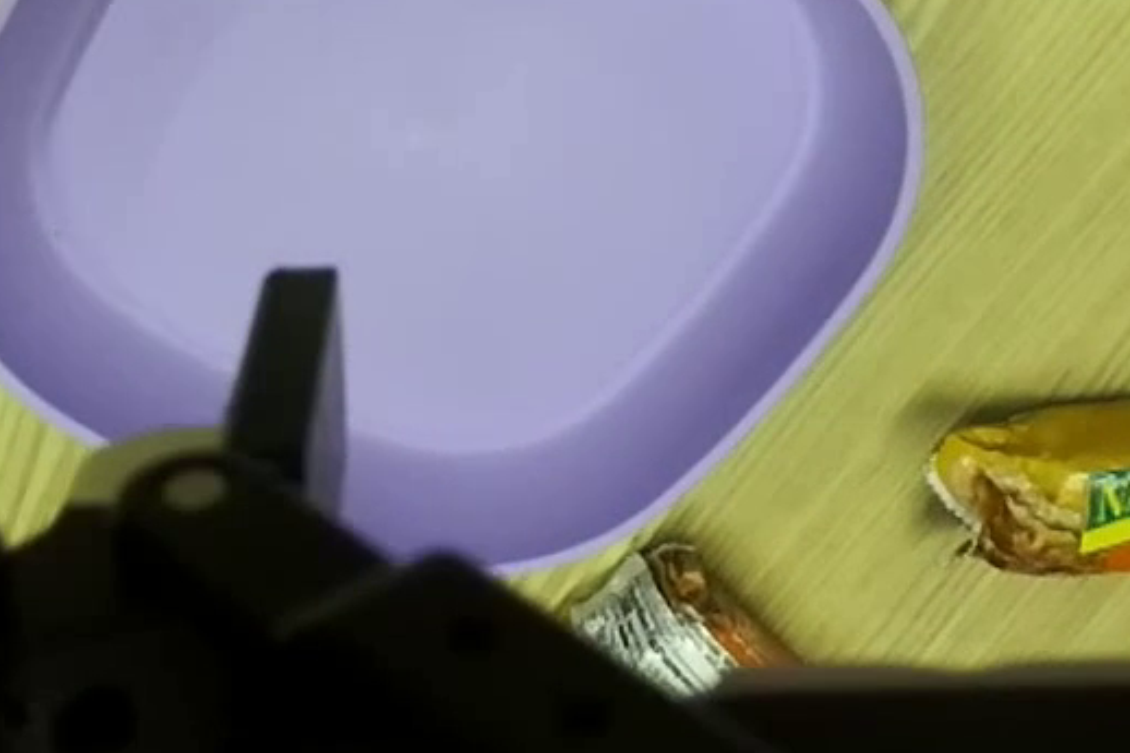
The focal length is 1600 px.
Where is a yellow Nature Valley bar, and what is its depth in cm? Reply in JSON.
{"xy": [1083, 492], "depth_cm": 38.8}
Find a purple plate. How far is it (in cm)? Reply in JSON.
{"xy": [415, 38], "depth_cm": 34.0}
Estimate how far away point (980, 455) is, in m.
0.388
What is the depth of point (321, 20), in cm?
33.8
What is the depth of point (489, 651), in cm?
9.2
